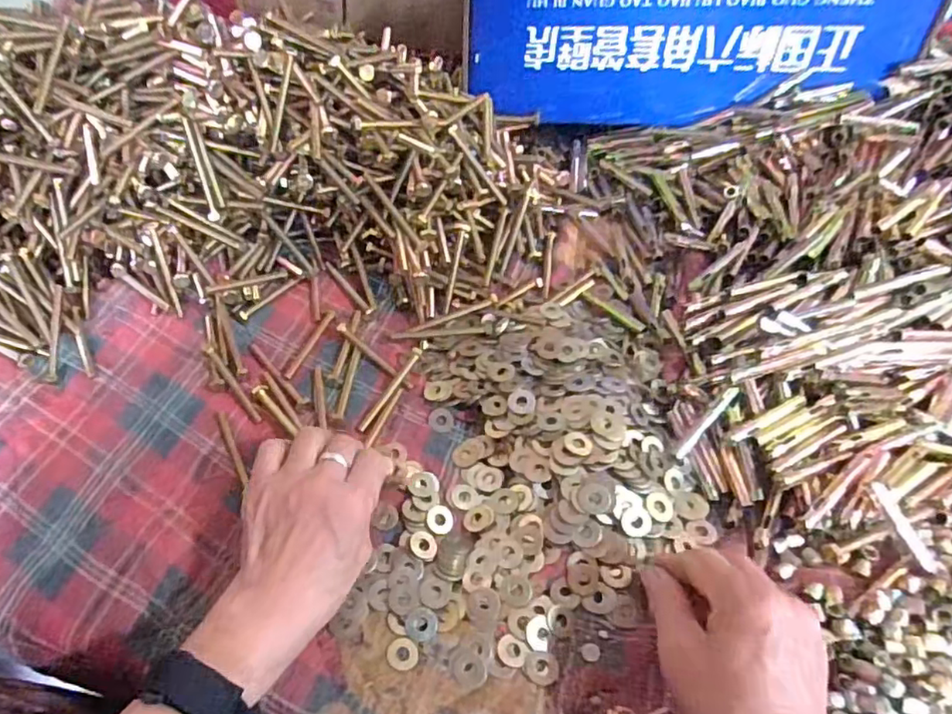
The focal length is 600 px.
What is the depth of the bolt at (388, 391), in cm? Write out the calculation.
Edge pixels: (421, 347), (359, 431)
Physical span ~ 8.4 cm
Span in pixels = sqrt((421 - 359)**2 + (431 - 347)**2) = 104 px
Depth = focal length * physical span / span in pixels = 600 * 8.4 / 104 = 48.5 cm
